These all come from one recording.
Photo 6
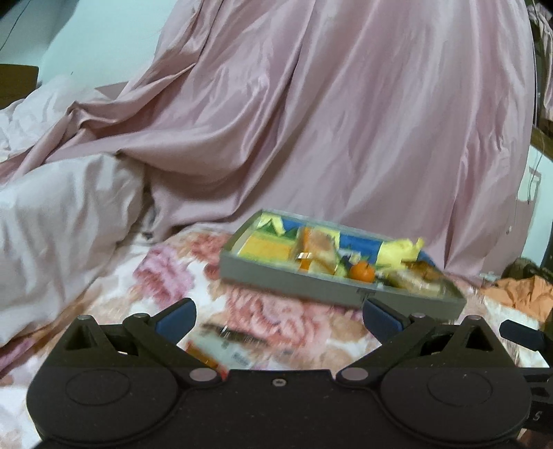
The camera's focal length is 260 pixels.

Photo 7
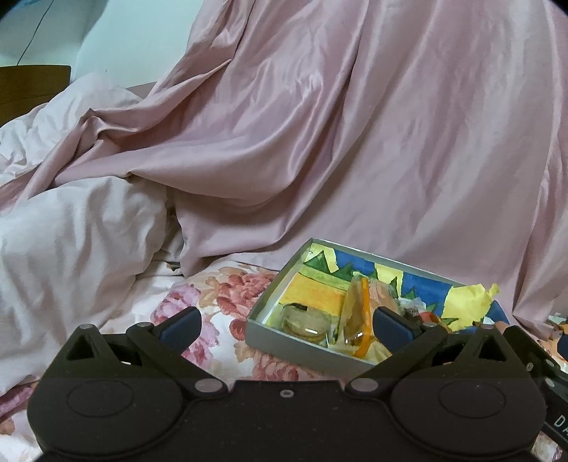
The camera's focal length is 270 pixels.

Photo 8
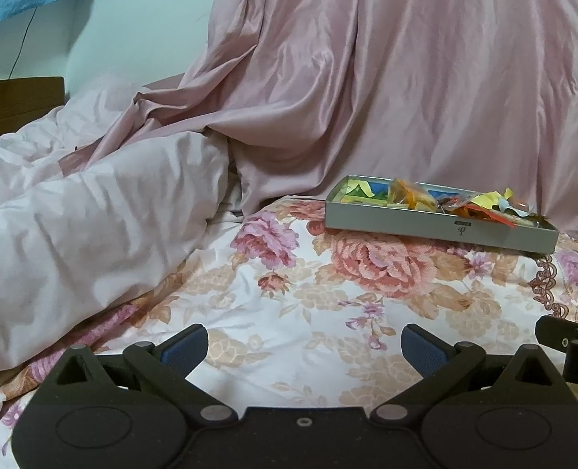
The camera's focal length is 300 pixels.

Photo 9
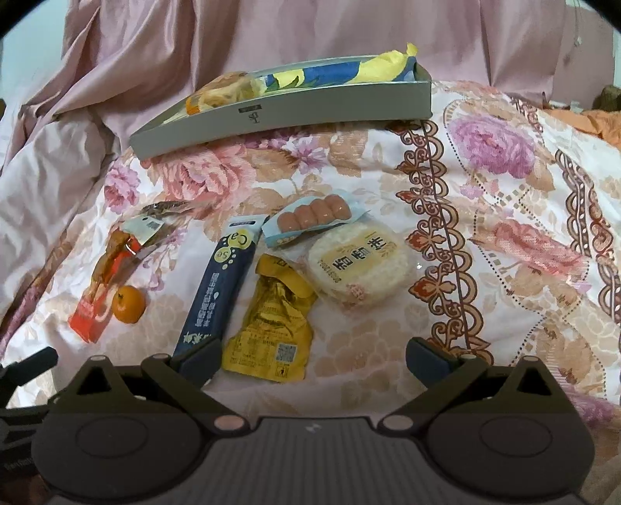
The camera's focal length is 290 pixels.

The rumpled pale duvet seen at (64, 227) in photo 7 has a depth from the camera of 0.211 meters.
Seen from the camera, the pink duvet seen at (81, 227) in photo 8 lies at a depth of 0.243 meters.
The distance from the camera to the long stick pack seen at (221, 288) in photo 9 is 0.226 meters.
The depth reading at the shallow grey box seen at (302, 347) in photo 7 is 0.229 meters.
